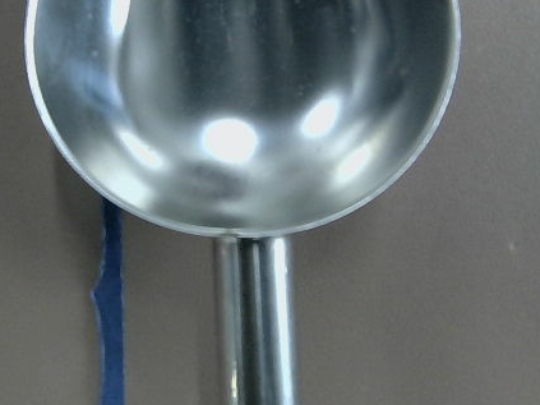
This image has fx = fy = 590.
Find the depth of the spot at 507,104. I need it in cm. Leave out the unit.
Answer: 18.0
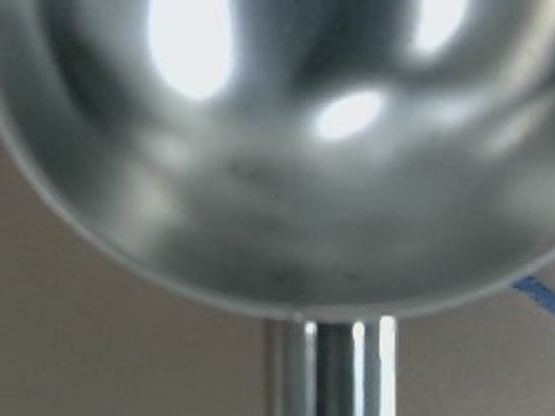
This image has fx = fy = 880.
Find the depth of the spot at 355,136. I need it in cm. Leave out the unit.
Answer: 13.5
